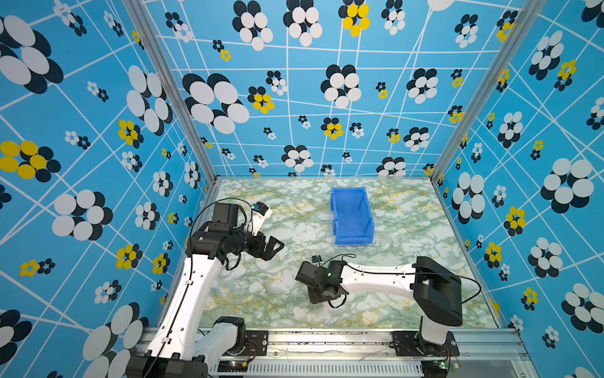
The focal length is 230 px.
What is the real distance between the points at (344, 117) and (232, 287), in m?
0.828
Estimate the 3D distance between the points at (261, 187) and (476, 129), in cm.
98.7
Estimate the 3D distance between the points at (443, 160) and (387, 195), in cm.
31.9
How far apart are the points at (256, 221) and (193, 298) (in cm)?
26.7
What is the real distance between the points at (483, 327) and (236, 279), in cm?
88.2
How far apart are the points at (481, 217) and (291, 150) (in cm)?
87.2
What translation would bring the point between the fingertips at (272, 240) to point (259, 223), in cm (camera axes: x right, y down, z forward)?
-2.4, -6.1, -8.3
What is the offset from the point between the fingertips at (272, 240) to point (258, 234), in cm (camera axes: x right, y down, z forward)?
-2.4, -3.4, -10.0
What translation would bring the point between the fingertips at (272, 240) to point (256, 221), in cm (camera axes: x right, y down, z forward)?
-3.2, -6.8, -8.2
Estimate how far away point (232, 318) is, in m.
0.684
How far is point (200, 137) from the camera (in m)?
1.076
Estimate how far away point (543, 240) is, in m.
0.686
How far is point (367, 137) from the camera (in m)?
1.090
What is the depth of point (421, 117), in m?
0.996
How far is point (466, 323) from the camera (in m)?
0.788
